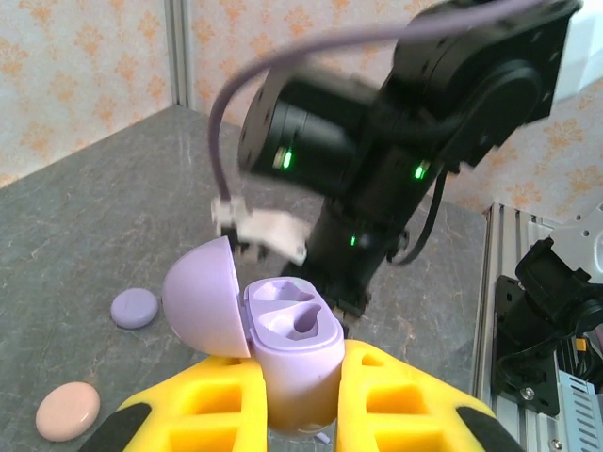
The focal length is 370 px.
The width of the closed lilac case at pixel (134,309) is 2.0 in.
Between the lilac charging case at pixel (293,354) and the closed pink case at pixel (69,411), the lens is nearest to the lilac charging case.
